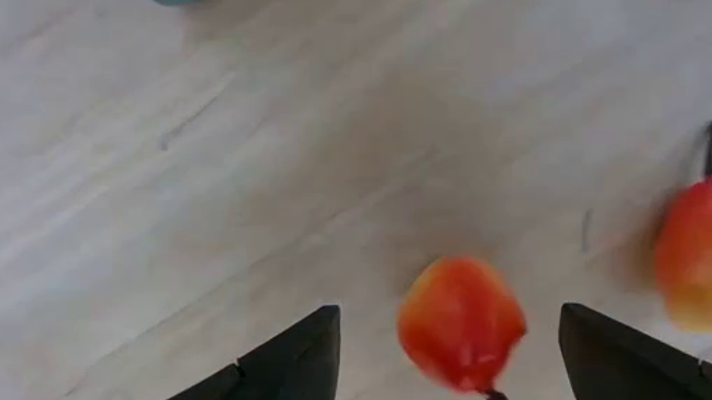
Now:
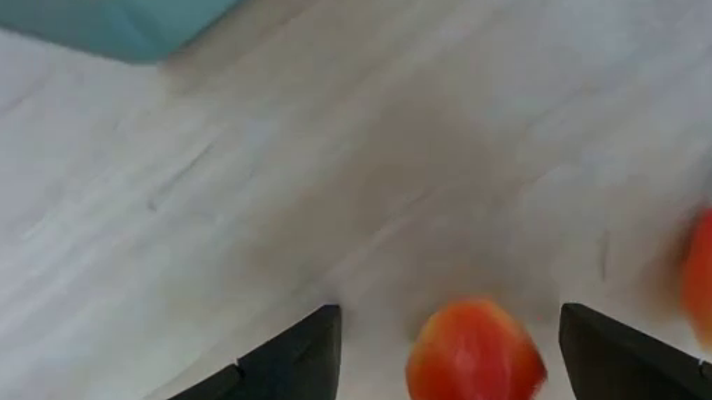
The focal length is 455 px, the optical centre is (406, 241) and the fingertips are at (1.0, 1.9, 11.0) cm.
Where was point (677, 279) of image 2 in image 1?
[651, 252]
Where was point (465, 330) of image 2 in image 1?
[455, 284]
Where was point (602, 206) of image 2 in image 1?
[587, 180]
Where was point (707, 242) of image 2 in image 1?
[680, 220]
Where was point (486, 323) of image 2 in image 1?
[474, 282]
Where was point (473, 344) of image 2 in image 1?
[462, 296]
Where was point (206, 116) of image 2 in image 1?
[221, 65]
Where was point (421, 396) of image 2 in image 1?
[412, 342]
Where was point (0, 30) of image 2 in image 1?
out of view
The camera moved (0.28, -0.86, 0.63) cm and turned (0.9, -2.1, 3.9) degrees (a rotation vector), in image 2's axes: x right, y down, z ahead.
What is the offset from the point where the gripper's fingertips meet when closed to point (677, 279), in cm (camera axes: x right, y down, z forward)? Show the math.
Match in image 1: (651, 252)
Lens distortion: small
Corrected for the turn = (651, 252) rotated by (-0.9, 2.1, -3.9) degrees = (673, 242)
Parallax in y = 242 - 279 = -37 px
Pixels from centre = 242 - 241 = 1 px
Depth = (focal length * move down - pixels from centre * move ahead) / parallax = (455 * (-0.86) - 1 * 0.63) / (-37) = (-391.3 - 0.63) / (-37) = -391.93 / (-37) = 10.6 cm
Right of the camera = (x - centre x) * depth / focal length = (677 - 406) * 10.6 / 455 = 6.3 cm
Down from the camera = (y - centre y) * depth / focal length = (279 - 241) * 10.6 / 455 = 0.9 cm
From the fingertips = (right, down, depth) - fingertips = (6.3, 0.9, 10.6) - (1.0, 1.9, 11.0) = (5.3, -1.0, -0.4) cm
Between the fingers? no
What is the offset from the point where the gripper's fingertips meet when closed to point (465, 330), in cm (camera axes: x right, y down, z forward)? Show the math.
Match in image 1: (455, 284)
Lens distortion: small
Corrected for the turn = (455, 284) rotated by (-0.9, 2.1, -3.9) degrees = (475, 287)
Parallax in y = 287 - 330 = -43 px
Pixels from centre = 287 - 241 = 46 px
Depth = (focal length * move down - pixels from centre * move ahead) / parallax = (455 * (-0.86) - 46 * 0.63) / (-43) = (-391.3 - 28.98) / (-43) = -420.28 / (-43) = 9.8 cm
Right of the camera = (x - centre x) * depth / focal length = (465 - 406) * 9.8 / 455 = 1.3 cm
Down from the camera = (y - centre y) * depth / focal length = (330 - 241) * 9.8 / 455 = 1.9 cm
From the fingertips = (right, down, depth) - fingertips = (1.3, 1.9, 9.8) - (1.0, 1.9, 11.0) = (0.3, 0.0, -1.2) cm
Between the fingers? yes
